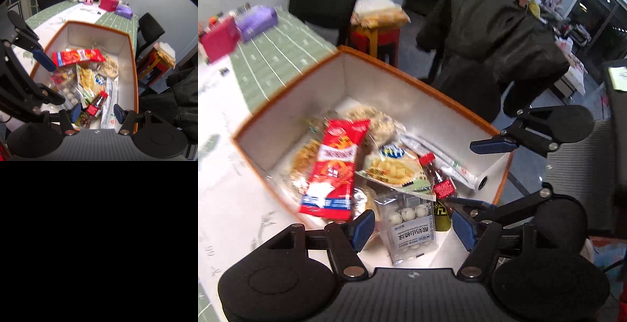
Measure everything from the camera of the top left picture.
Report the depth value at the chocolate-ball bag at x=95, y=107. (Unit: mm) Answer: ~202 millimetres
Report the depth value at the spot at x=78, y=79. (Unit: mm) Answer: ~207 millimetres
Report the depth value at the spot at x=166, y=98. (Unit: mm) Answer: ~415 millimetres
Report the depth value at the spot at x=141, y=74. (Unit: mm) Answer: ~1070 millimetres
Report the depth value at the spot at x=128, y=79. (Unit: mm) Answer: ~216 millimetres
